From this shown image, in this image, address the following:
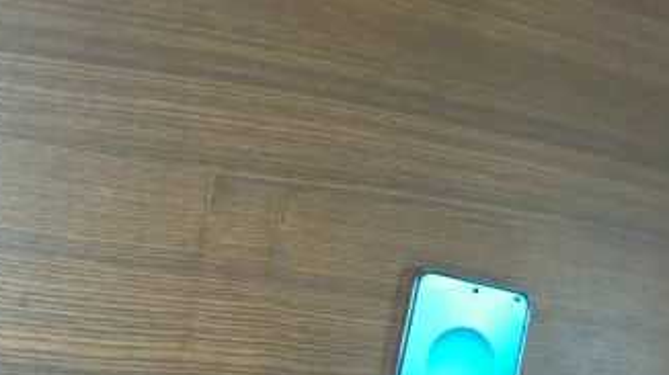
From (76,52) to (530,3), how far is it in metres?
0.25

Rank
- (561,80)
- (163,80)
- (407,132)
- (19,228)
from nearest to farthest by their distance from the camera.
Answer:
(19,228) < (163,80) < (407,132) < (561,80)

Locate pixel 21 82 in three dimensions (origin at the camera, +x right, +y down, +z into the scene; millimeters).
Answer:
(-146, -48, 315)

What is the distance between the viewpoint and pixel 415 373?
0.35 meters

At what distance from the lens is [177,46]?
33.8 centimetres

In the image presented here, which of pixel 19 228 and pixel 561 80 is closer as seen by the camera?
pixel 19 228

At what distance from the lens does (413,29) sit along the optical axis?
377 millimetres

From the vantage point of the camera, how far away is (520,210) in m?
0.38

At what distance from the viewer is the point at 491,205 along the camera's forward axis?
14.90 inches

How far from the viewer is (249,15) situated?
351mm

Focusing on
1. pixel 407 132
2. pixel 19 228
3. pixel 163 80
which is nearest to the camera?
pixel 19 228

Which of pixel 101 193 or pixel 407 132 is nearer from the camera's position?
pixel 101 193

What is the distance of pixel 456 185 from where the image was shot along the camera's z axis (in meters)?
0.37

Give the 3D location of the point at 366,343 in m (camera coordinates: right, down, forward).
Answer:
(0.017, 0.083, 0.348)

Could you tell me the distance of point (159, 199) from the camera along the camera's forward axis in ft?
1.07

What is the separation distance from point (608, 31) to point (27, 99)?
1.082 feet

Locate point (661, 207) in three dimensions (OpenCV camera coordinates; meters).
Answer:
(0.203, 0.013, 0.412)

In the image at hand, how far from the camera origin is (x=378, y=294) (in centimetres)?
35.3

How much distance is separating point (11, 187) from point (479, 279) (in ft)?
0.80

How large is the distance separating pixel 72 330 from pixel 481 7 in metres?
0.28

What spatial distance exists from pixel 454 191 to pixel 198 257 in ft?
0.48

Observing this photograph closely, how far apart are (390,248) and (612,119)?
0.540ft

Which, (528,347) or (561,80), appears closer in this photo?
(528,347)
